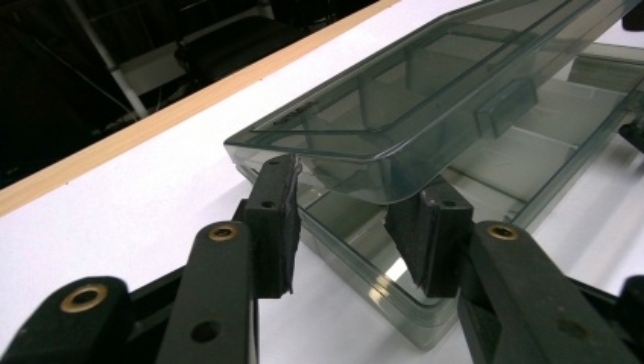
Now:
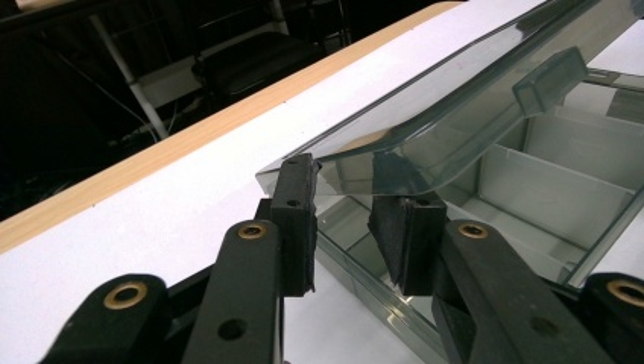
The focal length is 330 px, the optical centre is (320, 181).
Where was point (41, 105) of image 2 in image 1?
[18, 92]
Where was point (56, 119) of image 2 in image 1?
[35, 107]
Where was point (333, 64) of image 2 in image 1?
[312, 43]
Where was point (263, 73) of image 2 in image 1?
[247, 58]
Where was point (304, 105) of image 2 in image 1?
[280, 82]
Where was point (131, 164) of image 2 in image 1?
[107, 144]
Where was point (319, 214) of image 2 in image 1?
hidden
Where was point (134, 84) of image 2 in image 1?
[115, 70]
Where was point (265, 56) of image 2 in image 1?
[249, 41]
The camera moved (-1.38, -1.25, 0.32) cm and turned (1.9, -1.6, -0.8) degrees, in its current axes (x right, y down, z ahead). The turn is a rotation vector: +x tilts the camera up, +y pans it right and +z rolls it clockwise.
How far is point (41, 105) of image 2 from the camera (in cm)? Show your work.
Match in image 1: (18, 92)
Lens distortion: small
Without the rotation = (18, 92) rotated by (-1.9, 1.6, 0.8) degrees = (38, 102)
Disparity in x = 38 - 41 = -3 px, too small to triangulate
Depth by eye ≈ 134.6 cm
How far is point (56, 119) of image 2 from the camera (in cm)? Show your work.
Match in image 1: (35, 107)
Lens distortion: small
Without the rotation = (35, 107) rotated by (-1.9, 1.6, 0.8) degrees = (54, 116)
Disparity in y = 116 - 119 = -3 px, too small to triangulate
Depth by eye ≈ 140.5 cm
